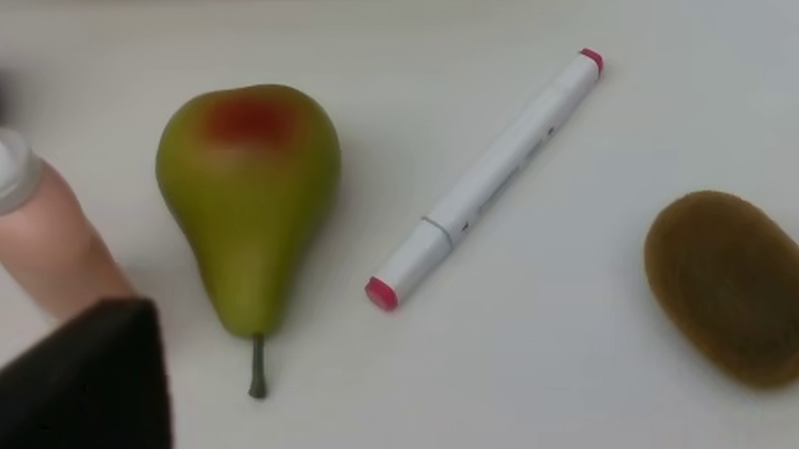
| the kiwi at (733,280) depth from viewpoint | 0.376 m. |
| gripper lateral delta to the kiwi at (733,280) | 0.065 m to the right. |
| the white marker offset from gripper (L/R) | 0.038 m to the left. |
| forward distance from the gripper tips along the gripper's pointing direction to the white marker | 0.279 m. |
